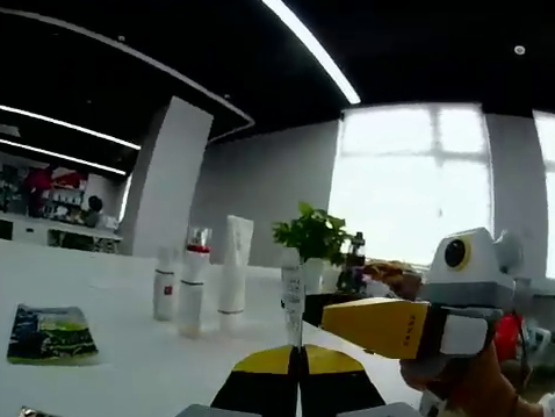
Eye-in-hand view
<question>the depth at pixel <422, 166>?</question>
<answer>Close to 2.10 m.</answer>
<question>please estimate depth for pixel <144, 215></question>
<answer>2.50 m.</answer>
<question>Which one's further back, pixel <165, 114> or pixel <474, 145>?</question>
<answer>Pixel <165, 114> is more distant.</answer>
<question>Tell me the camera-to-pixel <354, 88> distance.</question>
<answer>2.16 m or so.</answer>
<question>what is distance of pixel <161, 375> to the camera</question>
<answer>About 0.19 m from the camera.</answer>
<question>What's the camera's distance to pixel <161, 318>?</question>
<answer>Pixel <161, 318> sits about 0.34 m away.</answer>
